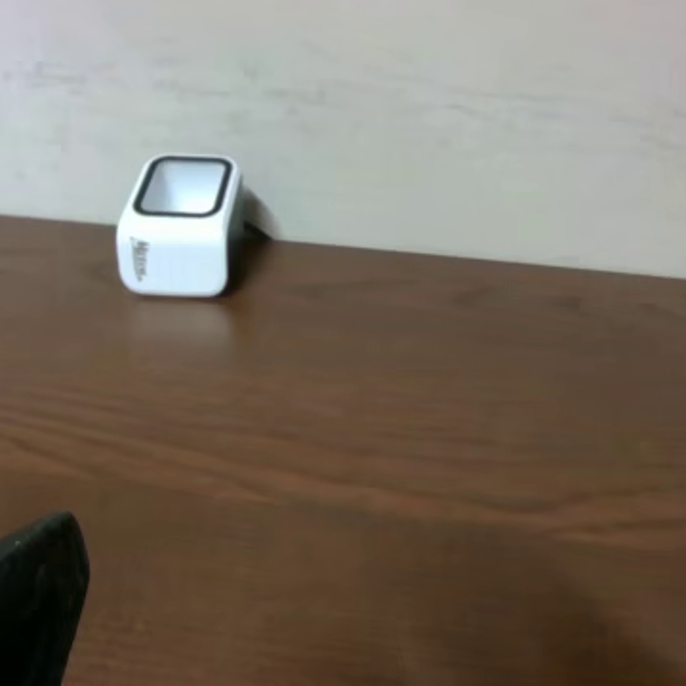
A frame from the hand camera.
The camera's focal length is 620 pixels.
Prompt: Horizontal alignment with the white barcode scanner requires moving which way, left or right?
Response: left

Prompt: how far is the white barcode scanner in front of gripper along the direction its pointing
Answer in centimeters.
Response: 41.0 centimeters

